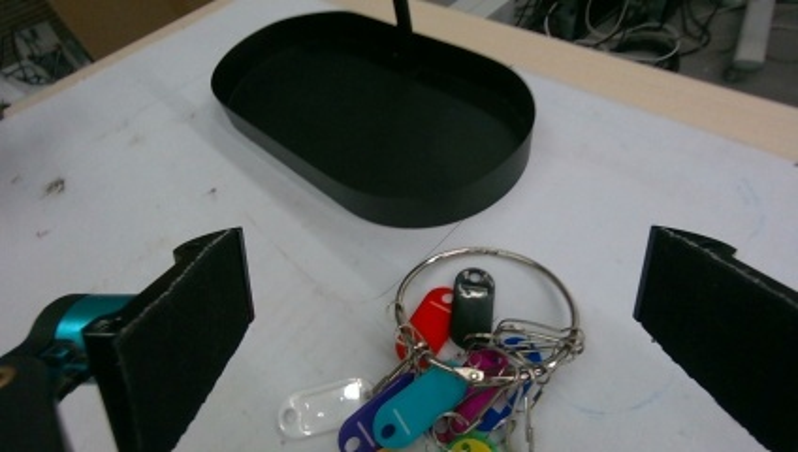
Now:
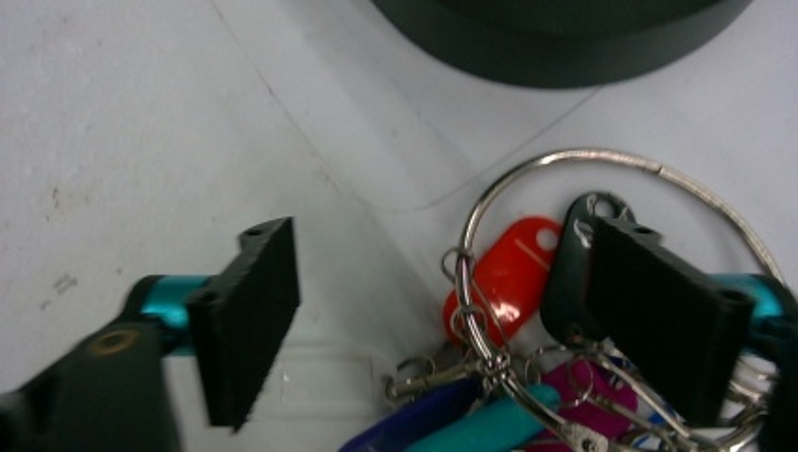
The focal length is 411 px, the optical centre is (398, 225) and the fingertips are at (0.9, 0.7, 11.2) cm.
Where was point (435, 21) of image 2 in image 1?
[368, 203]
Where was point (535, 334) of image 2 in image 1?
[450, 349]
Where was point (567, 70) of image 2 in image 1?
[441, 213]
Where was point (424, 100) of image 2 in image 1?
[371, 244]
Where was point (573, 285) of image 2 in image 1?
[464, 315]
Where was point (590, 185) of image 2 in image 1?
[465, 267]
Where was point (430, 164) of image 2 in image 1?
[377, 273]
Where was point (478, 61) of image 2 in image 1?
[395, 218]
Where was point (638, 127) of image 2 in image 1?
[485, 235]
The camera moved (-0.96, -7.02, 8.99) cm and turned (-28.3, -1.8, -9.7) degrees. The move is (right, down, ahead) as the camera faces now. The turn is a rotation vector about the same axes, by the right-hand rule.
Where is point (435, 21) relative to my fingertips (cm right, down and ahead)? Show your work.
Same point in image 1: (368, 203)
Lens distortion: small
Corrected for the turn = (368, 203) rotated by (28.3, 1.8, 9.7) degrees = (401, -29)
Parallax in y = -29 - 21 = -50 px
Pixels from centre = -29 - 225 = -254 px
Depth = (focal length * move down - pixels from centre * move ahead) / parallax = (411 * (-7.02) - (-254) * 8.99) / (-50) = (-2885.22 - (-2283.46)) / (-50) = -601.76 / (-50) = 12.0 cm
Right of the camera = (x - centre x) * depth / focal length = (435 - 398) * 12.0 / 411 = 1.1 cm
Down from the camera = (y - centre y) * depth / focal length = (21 - 225) * 12.0 / 411 = -6.0 cm
Offset = (right, down, depth) - fingertips = (1.1, -6.0, 12.0) - (0.9, 0.7, 11.2) = (0.2, -6.7, 0.8) cm
Between the fingers? no
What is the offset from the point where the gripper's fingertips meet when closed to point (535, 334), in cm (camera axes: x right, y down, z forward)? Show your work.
Same point in image 1: (450, 349)
Lens distortion: small
Corrected for the turn = (450, 349) rotated by (28.3, 1.8, 9.7) degrees = (458, 150)
Parallax in y = 150 - 334 = -184 px
Pixels from centre = 150 - 225 = -75 px
Depth = (focal length * move down - pixels from centre * move ahead) / parallax = (411 * (-7.02) - (-75) * 8.99) / (-184) = (-2885.22 - (-674.25)) / (-184) = -2210.97 / (-184) = 12.0 cm
Right of the camera = (x - centre x) * depth / focal length = (535 - 398) * 12.0 / 411 = 4.0 cm
Down from the camera = (y - centre y) * depth / focal length = (334 - 225) * 12.0 / 411 = 3.2 cm
Offset = (right, down, depth) - fingertips = (4.0, 3.2, 12.0) - (0.9, 0.7, 11.2) = (3.1, 2.5, 0.8) cm
Between the fingers? no
